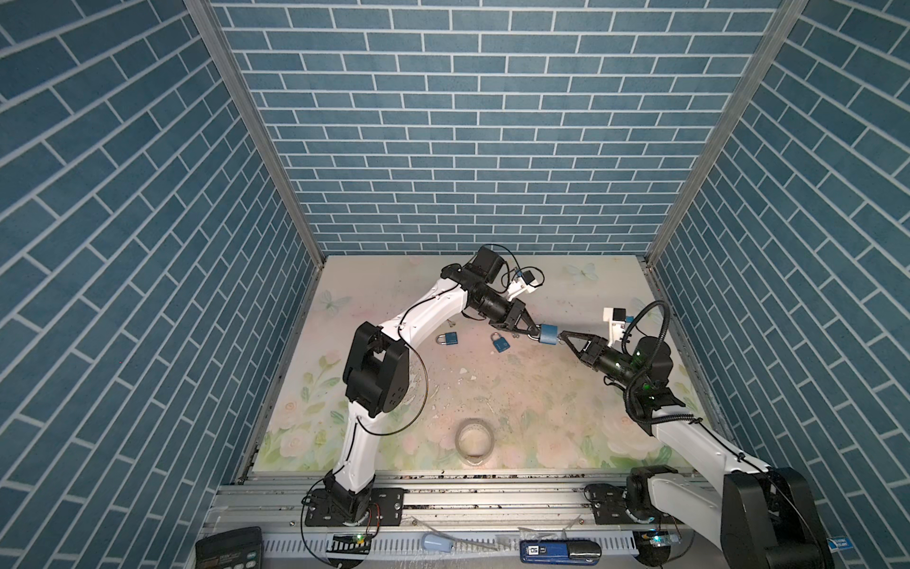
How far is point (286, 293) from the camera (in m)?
1.065
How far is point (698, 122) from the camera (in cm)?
90.9
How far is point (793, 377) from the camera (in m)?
0.726
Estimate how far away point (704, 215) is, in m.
1.009
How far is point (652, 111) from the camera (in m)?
0.887
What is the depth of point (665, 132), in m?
0.928
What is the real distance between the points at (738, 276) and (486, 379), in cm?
68.7
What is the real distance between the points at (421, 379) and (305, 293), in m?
0.546
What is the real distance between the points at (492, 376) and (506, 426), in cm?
13.9
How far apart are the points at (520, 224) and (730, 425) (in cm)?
80.8
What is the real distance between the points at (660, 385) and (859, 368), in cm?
32.3
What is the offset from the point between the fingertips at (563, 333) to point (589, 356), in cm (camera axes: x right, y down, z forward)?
2.9, 3.7, -9.2
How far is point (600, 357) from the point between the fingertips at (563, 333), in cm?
10.5
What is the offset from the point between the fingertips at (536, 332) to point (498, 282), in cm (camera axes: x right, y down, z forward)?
-8.9, -11.5, -1.4
